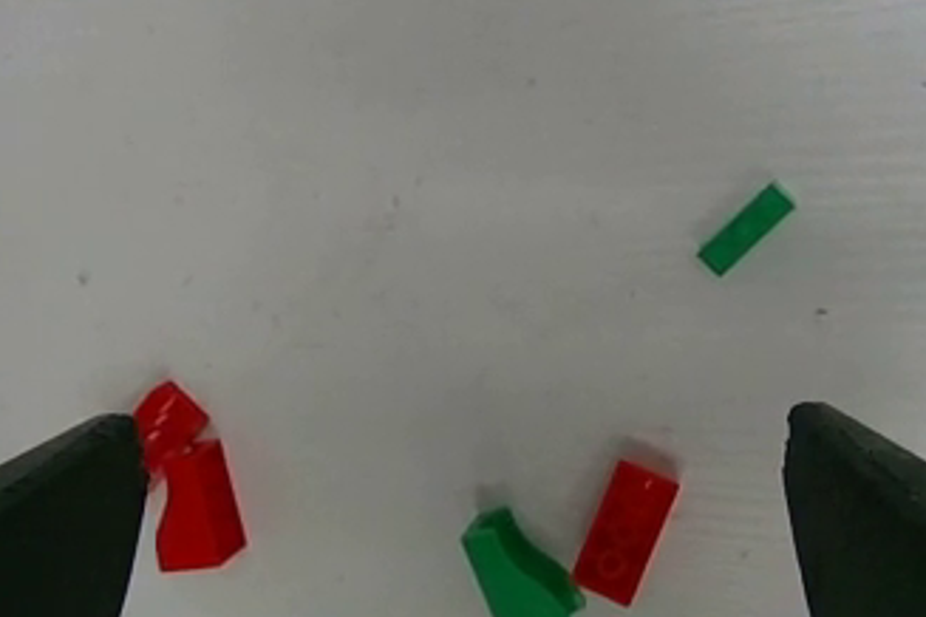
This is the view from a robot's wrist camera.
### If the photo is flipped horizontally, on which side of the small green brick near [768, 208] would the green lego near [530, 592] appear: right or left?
Right

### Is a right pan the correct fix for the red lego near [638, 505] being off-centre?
Yes

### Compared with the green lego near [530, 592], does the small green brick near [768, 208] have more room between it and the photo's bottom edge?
Yes

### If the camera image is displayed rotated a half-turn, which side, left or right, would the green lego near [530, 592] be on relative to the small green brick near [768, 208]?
Right

